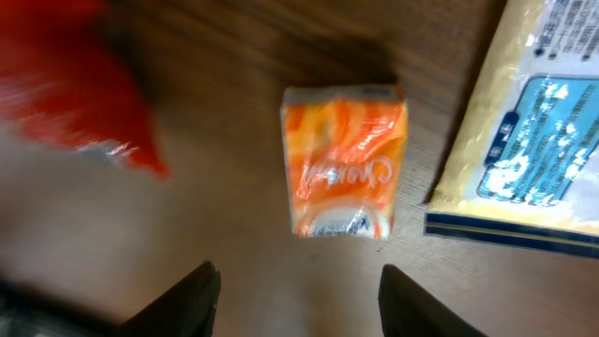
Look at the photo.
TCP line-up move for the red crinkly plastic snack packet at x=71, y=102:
left: 9.0 cm, up: 4.5 cm
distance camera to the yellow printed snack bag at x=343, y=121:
12.2 cm
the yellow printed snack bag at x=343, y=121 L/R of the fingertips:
right
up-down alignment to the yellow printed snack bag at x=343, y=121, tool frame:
up: 3.7 cm
